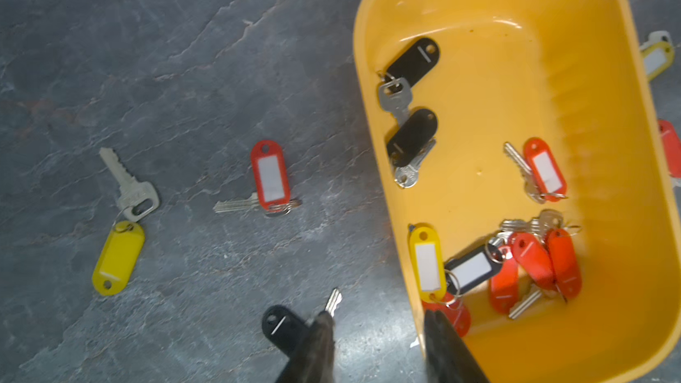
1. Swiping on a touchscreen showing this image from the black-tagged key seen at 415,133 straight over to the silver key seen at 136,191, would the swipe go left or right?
Left.
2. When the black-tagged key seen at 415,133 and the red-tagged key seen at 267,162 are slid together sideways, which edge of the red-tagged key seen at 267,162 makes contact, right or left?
Right.
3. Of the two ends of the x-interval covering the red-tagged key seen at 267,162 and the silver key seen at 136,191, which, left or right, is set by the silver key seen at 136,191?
Left.
